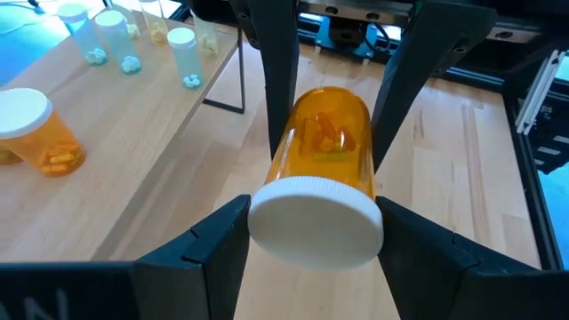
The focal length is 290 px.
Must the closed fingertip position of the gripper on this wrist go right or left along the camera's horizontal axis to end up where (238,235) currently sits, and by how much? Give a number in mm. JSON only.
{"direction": "left", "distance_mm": 24}

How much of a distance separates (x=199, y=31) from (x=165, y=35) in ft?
0.172

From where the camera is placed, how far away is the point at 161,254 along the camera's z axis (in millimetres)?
62

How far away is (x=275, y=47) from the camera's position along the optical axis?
0.130 meters

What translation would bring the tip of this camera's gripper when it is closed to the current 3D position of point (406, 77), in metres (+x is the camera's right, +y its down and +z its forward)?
(0.042, -0.056, 0.015)

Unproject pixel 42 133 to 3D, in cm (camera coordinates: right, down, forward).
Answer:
(-18.7, -2.2, 21.7)

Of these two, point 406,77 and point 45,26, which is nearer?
point 406,77

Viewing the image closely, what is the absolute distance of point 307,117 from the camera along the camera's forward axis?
0.124 metres

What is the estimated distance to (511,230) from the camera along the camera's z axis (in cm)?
43.4

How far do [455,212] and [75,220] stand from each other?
1.586 ft

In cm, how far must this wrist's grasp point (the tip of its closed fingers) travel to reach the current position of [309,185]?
2.5

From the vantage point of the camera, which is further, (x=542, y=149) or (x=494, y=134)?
(x=542, y=149)

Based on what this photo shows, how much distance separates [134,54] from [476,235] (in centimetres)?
52.2

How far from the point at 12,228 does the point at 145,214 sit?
0.555 feet

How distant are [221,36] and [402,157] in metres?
0.344

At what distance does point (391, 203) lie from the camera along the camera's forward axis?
9.8cm

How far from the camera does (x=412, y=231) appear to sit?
0.257 ft

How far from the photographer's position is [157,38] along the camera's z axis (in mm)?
360

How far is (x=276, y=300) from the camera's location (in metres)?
0.349

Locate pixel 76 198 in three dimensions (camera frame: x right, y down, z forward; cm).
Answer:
(-18.2, 3.1, 24.6)

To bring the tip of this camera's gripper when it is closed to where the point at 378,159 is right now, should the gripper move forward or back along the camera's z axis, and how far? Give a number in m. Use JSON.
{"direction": "forward", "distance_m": 0.025}

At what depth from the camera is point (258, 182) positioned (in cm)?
43.8

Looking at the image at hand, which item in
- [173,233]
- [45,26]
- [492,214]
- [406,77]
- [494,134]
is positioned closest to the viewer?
[406,77]

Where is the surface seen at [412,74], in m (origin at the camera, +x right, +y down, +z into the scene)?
(0.055, -0.039, 0.124)

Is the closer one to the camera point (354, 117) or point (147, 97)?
point (354, 117)

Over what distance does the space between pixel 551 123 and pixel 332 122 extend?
77.2 cm

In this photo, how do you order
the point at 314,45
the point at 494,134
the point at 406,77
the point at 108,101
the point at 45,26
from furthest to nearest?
1. the point at 45,26
2. the point at 314,45
3. the point at 494,134
4. the point at 108,101
5. the point at 406,77
